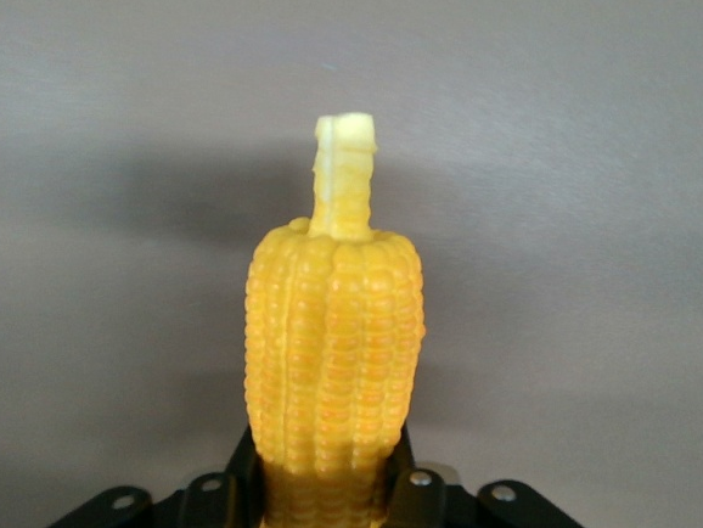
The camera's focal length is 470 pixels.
Q1. Could you estimate how far the corn is from the camera (centimetres)? Format: JSON
A1. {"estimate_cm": 10.7}

Q2. At what distance from the camera does the surface at (71, 224) appear (centimetres)? Format: JSON
A2. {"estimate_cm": 18.2}

